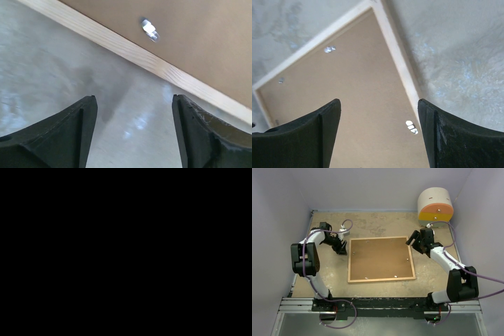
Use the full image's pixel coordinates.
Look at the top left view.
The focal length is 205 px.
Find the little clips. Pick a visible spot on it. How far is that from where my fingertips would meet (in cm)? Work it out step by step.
Where the fingertips would meet: pixel (135, 100), depth ≈ 14.8 cm
Little clips: pixel (149, 30), depth ≈ 18.5 cm
Forward = object depth − fingertip depth = 18.5 − 14.8 = 3.7 cm
Right of the fingertips ≈ 1.0 cm
Down from the fingertips ≈ -5.7 cm
Straight-line distance = √(forward² + right² + down²) = √(3.7² + 1.0² + (-5.7)²) = 6.9 cm
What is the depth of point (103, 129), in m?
0.191
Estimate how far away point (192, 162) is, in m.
0.103
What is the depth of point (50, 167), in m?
0.078
